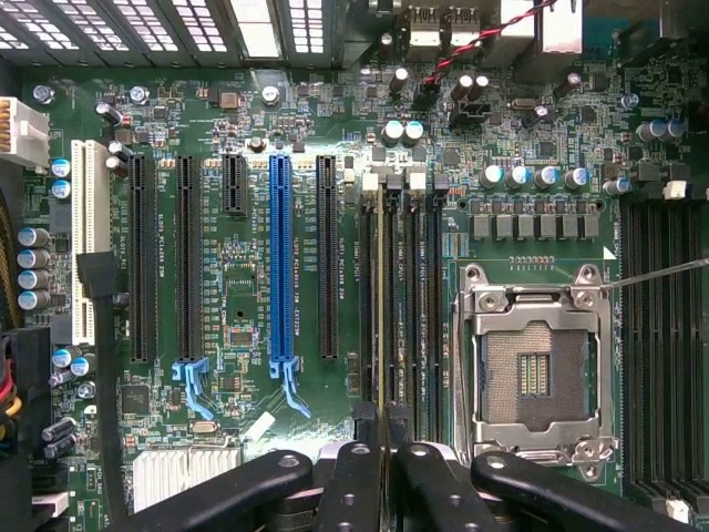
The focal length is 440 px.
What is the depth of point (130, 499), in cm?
19.4
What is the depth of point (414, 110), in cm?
20.3
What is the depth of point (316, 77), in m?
0.201
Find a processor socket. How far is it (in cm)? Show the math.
Location: (530, 343)
Edge pixels: (453, 374), (610, 370)
Apparent size = √((610 − 453)² + (374 − 370)²) = 157 px
True size ≈ 7.6 cm
Depth = focal length × true size / apparent size = 440 × 7.6 / 157 = 21.3 cm
